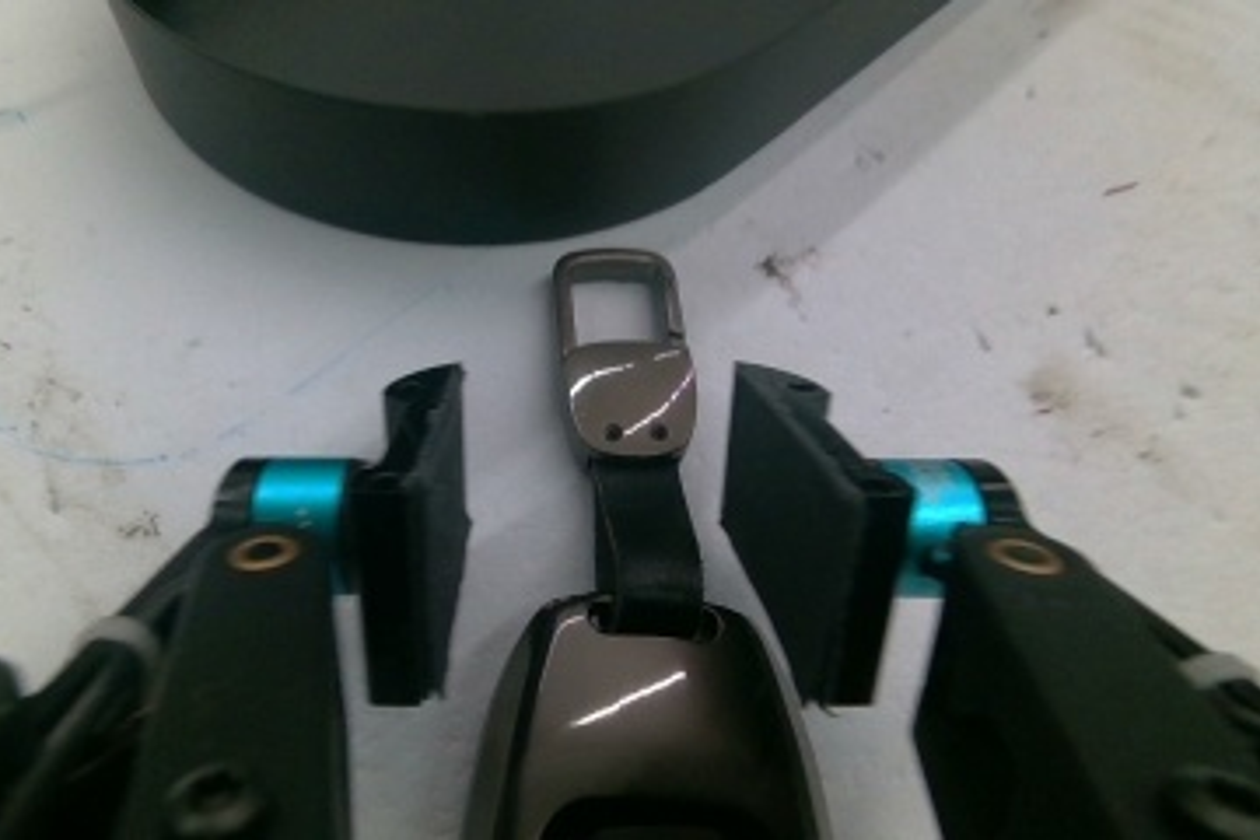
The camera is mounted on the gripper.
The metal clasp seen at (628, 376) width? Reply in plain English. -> 0.8 inches or so.
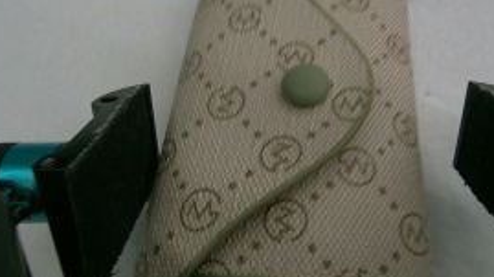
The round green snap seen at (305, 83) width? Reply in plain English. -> 0.4 inches or so.
